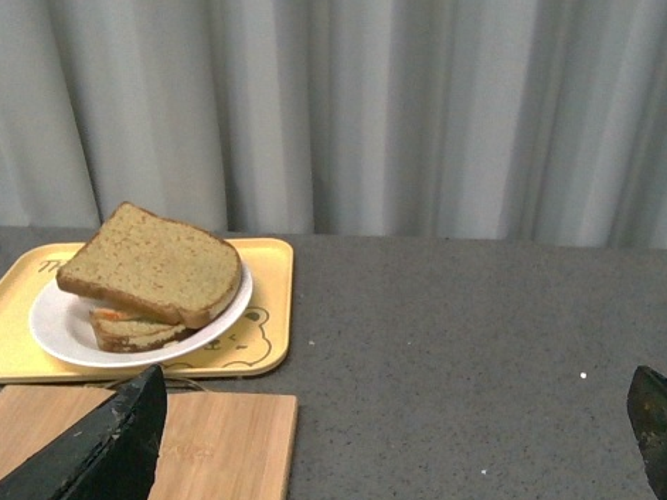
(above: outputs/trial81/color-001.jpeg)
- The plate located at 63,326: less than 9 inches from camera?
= no
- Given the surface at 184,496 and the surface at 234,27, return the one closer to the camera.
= surface at 184,496
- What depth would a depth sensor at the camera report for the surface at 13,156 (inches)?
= 26.0
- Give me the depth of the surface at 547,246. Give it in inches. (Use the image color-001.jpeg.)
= 27.6
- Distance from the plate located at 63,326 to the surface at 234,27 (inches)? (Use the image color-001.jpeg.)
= 14.0
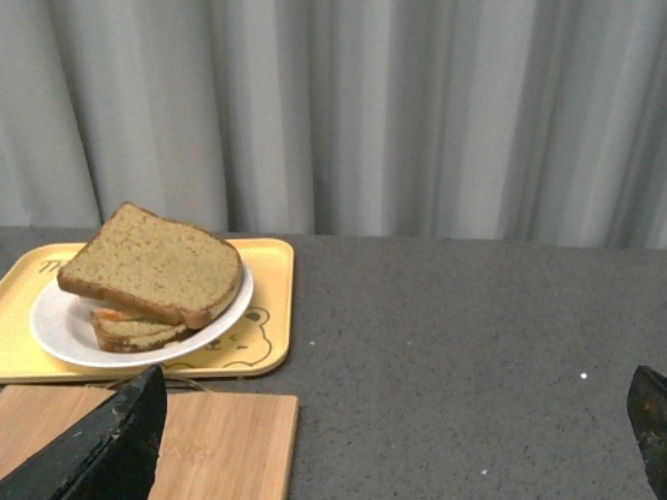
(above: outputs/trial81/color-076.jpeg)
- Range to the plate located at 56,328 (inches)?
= 20.1
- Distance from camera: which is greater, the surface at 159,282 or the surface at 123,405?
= surface at 159,282
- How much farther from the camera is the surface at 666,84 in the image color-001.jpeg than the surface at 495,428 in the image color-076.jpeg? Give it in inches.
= 7.4
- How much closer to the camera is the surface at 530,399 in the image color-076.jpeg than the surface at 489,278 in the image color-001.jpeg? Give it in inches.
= 6.6
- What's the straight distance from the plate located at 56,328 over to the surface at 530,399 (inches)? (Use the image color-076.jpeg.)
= 16.6
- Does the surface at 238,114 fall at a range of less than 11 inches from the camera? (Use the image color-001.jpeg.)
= no
